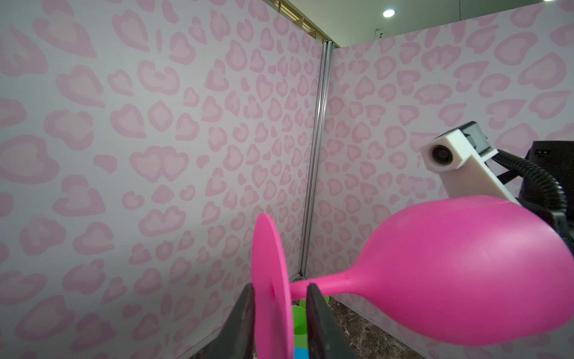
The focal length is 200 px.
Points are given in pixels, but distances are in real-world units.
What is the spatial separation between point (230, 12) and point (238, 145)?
0.32 meters

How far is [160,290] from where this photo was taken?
0.50m

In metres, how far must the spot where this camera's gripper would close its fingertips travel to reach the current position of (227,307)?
0.70

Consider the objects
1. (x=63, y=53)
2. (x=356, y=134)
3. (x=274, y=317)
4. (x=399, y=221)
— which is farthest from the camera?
(x=356, y=134)

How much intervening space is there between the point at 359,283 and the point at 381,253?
0.02 metres

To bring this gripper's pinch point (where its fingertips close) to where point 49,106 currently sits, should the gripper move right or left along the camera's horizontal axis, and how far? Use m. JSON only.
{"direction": "left", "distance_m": 0.371}

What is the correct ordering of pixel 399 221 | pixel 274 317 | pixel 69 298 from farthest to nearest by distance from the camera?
1. pixel 69 298
2. pixel 399 221
3. pixel 274 317

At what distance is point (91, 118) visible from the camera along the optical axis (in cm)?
36.4

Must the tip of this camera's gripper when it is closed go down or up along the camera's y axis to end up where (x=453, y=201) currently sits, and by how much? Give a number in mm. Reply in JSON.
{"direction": "up", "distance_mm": 39}

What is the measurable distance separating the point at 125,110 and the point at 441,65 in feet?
2.78

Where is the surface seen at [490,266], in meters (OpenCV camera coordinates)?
(0.093, 0.036, 0.089)

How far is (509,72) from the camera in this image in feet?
1.71

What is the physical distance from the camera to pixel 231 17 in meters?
0.53

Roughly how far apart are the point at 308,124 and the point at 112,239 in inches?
28.01

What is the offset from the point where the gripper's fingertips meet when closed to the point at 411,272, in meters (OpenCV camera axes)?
(0.065, -0.009, 0.003)

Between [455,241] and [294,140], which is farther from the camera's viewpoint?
[294,140]

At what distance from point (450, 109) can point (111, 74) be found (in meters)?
0.86

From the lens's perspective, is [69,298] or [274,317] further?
[69,298]

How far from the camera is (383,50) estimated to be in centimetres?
70.5

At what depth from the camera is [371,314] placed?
787 millimetres

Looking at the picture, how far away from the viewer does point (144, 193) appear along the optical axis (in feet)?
1.46

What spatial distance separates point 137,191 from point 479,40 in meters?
0.95

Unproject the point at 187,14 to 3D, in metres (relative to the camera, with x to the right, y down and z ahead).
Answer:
(-0.206, -0.347, 0.451)

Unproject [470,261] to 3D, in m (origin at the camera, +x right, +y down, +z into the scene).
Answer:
(0.086, 0.034, 0.090)

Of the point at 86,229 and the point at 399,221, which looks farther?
the point at 86,229

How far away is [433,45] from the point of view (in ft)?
2.03

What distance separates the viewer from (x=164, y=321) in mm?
520
